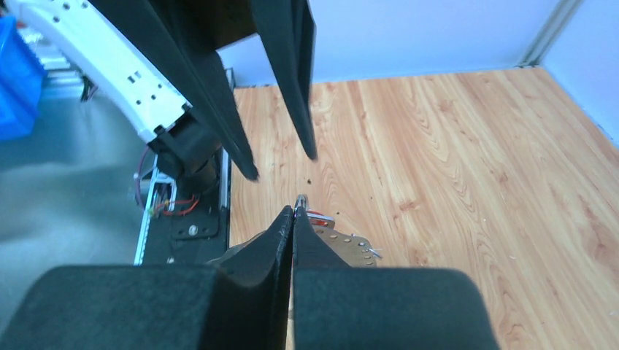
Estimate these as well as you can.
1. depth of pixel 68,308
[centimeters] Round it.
The distance from the camera to pixel 68,308 is 3 cm.
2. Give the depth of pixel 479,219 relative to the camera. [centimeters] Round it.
Looking through the camera, pixel 479,219 is about 49 cm away.
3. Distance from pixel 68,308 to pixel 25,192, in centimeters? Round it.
Pixel 25,192 and pixel 68,308 are 65 cm apart.
